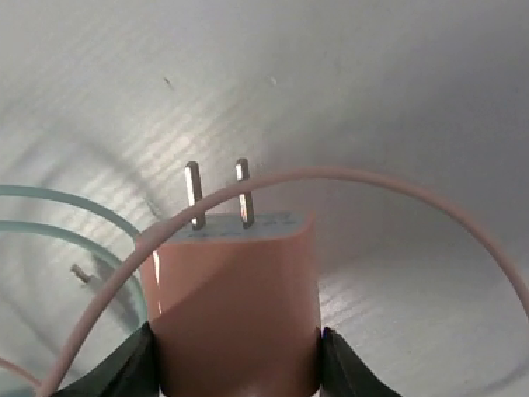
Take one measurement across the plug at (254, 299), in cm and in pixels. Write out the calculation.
Actual span ≈ 4.0 cm
Edge pixels: (149, 308), (318, 294)
Apparent span = √((318 − 149)² + (308 − 294)²) = 170 px
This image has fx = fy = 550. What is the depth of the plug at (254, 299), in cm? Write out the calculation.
Distance = focal length × actual span ÷ apparent span = 550 × 4.0 ÷ 170 = 12.9 cm
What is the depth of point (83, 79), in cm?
16.2
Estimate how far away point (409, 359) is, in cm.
17.6
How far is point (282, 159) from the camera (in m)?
0.160
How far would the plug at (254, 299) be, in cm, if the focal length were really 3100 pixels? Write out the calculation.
Distance = focal length × actual span ÷ apparent span = 3100 × 4.0 ÷ 170 = 72.9 cm
